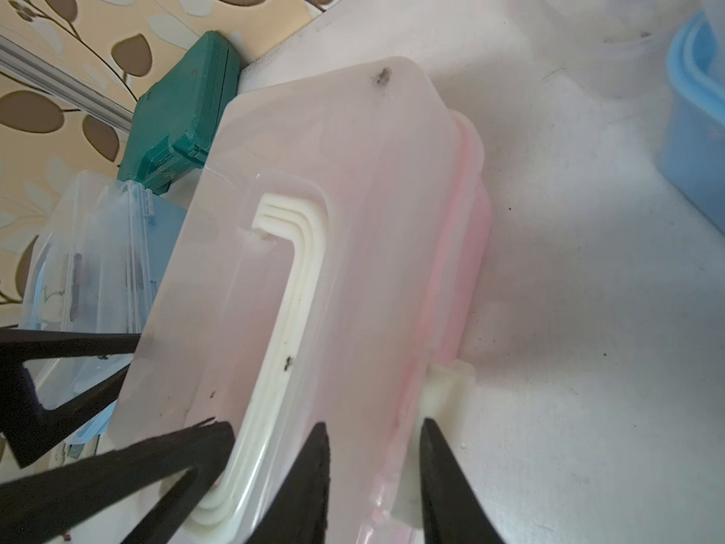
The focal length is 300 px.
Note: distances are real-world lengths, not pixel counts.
Query: What's the straight distance from the point at column 473, row 157 over to the point at column 0, row 405?
Result: I get 0.267m.
Query: Please report the distance between the lens and the point at column 473, row 157.
Result: Depth: 0.143m.
Query: Measure how far the point at column 552, row 310 and the point at column 329, row 167 are from each other.
Result: That's roughly 0.147m.
Query: the point at column 334, row 448 or the point at column 0, row 405 nearer to camera
Result: The point at column 334, row 448 sits closer.
Query: Estimate depth: the point at column 326, row 476.
Result: 0.088m from the camera.
